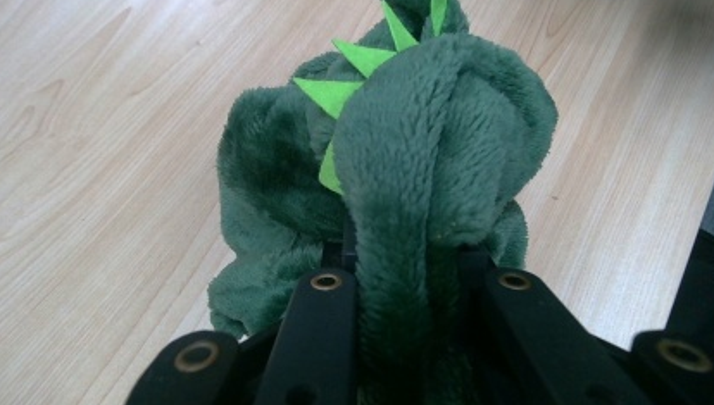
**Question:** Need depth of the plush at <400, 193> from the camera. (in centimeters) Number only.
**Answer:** 7.4

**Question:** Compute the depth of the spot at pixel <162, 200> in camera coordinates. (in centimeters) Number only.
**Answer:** 23.3

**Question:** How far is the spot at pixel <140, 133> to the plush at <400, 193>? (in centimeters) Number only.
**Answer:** 23.3

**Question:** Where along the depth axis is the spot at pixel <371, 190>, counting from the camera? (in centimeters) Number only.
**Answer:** 7.6

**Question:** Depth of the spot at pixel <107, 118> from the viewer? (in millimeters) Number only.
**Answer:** 249

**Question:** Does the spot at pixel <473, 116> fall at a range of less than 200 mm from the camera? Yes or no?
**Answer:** yes

